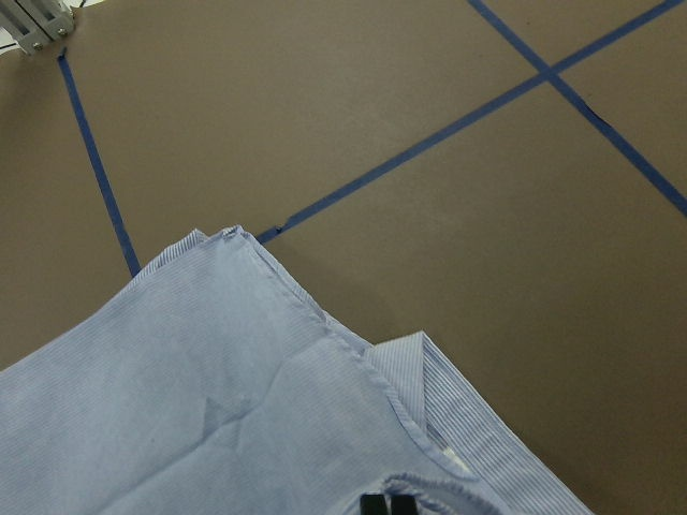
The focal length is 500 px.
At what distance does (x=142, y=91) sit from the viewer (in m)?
0.52

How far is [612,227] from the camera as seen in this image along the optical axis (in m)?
0.36

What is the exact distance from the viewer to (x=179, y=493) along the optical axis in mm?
344

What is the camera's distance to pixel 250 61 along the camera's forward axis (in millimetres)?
501

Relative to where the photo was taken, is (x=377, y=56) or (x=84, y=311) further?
(x=377, y=56)

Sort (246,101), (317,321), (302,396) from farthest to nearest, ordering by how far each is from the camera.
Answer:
(246,101), (317,321), (302,396)

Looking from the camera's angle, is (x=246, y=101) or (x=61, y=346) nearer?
(x=61, y=346)

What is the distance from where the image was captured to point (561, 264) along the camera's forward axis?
357 millimetres

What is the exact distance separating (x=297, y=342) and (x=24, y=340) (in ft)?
0.81

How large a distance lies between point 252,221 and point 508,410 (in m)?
0.24

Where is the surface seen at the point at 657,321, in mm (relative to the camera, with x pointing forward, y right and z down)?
(329, 207, 43)

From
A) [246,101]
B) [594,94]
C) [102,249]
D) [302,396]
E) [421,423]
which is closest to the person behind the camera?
[421,423]

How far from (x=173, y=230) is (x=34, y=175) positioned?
18.8cm

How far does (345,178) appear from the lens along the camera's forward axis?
420 millimetres

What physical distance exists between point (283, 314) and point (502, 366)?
159mm

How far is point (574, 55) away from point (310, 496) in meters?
0.41

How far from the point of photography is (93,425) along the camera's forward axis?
14.78 inches

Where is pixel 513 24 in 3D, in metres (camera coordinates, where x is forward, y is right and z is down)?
(0.452, 0.154, -0.212)

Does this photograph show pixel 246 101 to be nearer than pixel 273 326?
No

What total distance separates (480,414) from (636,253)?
160 mm

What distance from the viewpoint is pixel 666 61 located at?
404mm

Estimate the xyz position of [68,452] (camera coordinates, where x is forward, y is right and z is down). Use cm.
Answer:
(37.1, -20.7, 14.7)

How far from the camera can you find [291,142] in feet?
1.47
